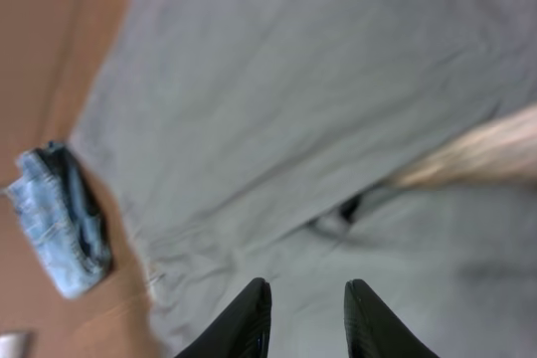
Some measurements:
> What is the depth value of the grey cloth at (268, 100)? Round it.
Roughly 25 cm from the viewpoint.
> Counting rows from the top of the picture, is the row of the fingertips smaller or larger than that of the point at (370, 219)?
The row number is larger for the fingertips.
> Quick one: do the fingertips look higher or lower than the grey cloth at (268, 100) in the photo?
In the photo, the fingertips appear lower than the grey cloth at (268, 100).
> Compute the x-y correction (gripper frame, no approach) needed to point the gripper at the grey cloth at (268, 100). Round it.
Move 3 cm left and 2 cm up.
